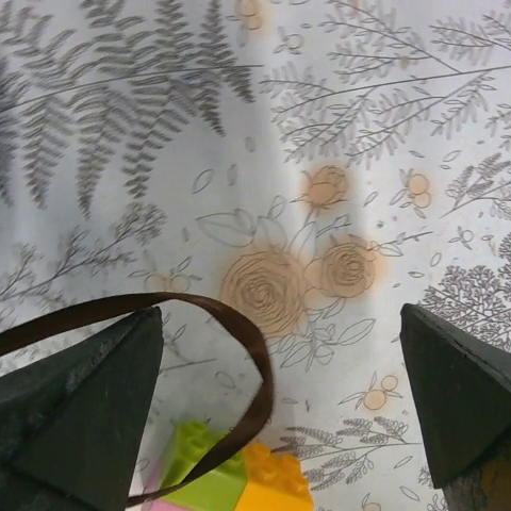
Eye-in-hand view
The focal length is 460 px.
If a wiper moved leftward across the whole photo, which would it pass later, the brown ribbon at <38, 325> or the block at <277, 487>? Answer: the brown ribbon
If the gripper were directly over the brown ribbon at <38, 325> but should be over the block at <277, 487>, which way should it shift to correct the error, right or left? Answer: right
